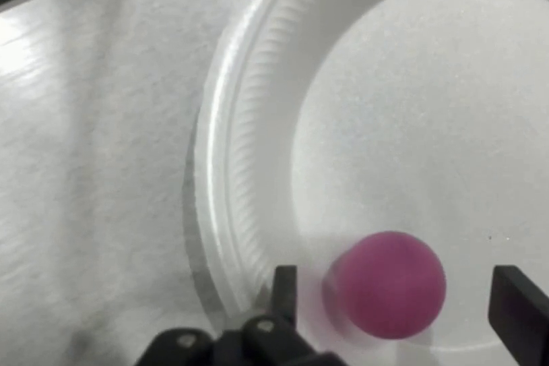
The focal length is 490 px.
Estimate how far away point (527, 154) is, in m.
0.207
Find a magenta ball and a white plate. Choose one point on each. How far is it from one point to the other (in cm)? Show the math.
Magenta ball: at (389, 281), depth ~ 16.3 cm
White plate: at (488, 117), depth ~ 20.1 cm
Offset in the image plane ~ 7.8 cm
Depth offset = 20.1 - 16.3 = 3.8 cm
Distance = sqrt(offset in the image plane**2 + depth offset**2) = sqrt(7.8**2 + 3.8**2) = 8.7 cm
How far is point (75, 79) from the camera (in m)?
0.173
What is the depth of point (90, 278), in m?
0.180
